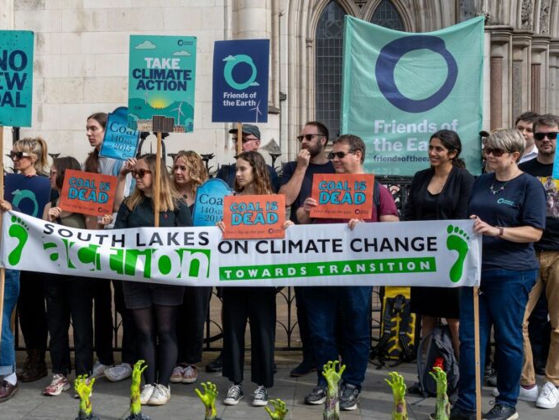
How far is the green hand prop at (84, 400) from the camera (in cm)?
646.5
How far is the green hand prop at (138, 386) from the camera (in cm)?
675.0
